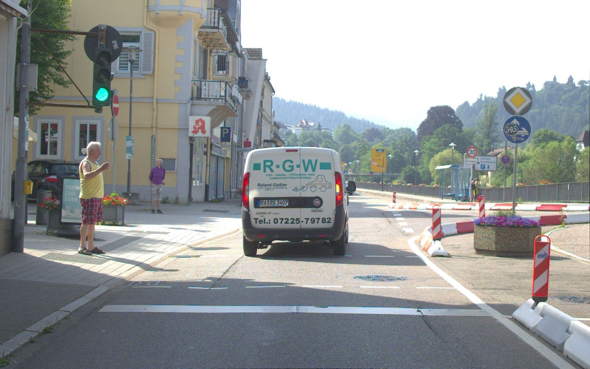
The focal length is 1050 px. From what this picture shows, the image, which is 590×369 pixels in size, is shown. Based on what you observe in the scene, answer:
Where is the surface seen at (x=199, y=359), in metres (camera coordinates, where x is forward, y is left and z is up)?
(8.22, 0.73, -1.39)

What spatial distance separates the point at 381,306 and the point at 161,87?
31.3 m

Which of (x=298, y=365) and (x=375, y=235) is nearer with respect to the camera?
(x=298, y=365)

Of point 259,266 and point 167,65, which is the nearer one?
point 259,266

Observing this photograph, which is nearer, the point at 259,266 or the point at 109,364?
the point at 109,364

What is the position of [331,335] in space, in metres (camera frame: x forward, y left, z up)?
(9.26, -0.34, -1.35)

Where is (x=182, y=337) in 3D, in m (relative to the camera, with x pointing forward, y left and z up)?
(9.13, 0.95, -1.35)

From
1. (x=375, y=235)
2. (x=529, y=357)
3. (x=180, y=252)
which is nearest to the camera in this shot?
(x=529, y=357)

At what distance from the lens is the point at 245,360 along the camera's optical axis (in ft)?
26.8

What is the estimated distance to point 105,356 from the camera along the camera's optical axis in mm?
8248

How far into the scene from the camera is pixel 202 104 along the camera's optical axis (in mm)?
41941

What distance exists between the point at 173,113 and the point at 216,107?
1.71 metres

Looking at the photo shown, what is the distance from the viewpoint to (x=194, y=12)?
41078mm

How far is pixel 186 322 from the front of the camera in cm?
1003

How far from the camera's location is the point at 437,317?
10.6m

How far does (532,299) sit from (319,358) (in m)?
4.64

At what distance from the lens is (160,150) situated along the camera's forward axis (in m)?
41.7

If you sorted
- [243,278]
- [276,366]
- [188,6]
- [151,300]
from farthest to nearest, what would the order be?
[188,6] > [243,278] > [151,300] > [276,366]

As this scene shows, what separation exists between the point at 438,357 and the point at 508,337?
1.29 m

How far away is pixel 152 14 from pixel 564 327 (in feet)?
113

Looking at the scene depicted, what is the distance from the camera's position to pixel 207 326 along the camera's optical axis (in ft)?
32.2

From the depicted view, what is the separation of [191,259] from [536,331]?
8.67 meters

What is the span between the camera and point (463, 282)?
1390cm
